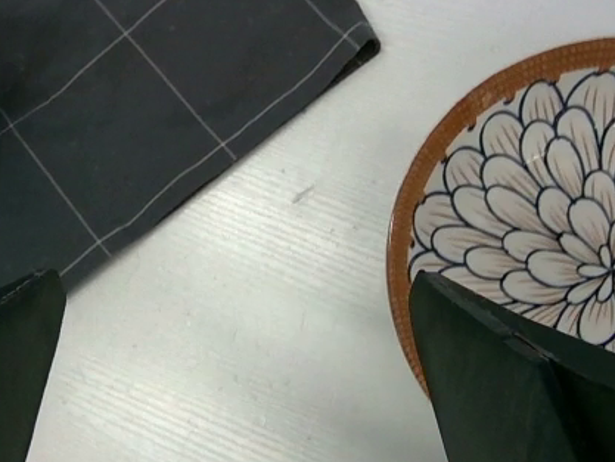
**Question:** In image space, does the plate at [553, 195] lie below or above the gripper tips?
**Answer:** Above.

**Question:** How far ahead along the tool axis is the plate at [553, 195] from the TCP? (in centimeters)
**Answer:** Roughly 10.0 centimeters.

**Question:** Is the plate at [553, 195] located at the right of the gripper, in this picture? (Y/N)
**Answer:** Y.

